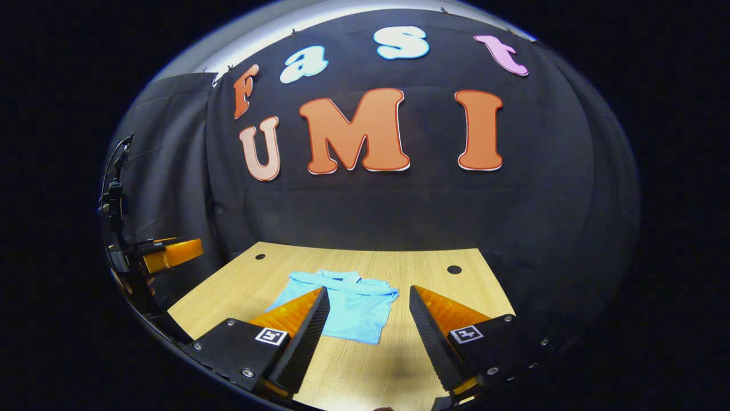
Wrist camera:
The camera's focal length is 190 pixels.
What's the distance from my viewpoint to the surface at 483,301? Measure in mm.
I'd estimate 355 millimetres.

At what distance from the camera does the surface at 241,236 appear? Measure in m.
That's 0.804 metres.

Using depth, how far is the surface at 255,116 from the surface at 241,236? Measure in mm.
~681 millimetres

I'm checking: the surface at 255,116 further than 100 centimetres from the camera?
No.

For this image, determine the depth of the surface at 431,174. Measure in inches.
21.1 inches from the camera.

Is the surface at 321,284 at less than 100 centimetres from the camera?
Yes.

